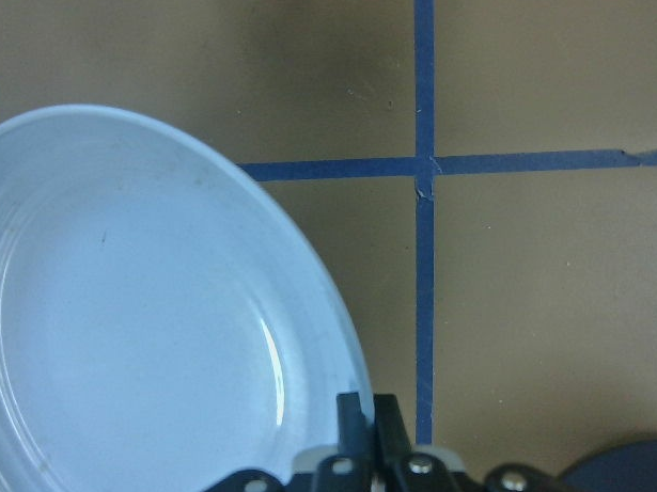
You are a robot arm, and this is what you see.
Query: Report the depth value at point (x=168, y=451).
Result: 196 mm.
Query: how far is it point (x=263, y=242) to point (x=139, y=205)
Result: 46 mm.
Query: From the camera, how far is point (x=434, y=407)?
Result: 294 mm.
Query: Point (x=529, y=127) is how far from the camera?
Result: 260 mm.
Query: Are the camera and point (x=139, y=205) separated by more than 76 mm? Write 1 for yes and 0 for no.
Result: 1
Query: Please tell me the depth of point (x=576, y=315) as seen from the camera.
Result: 280 mm.
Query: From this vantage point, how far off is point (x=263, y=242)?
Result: 171 mm.
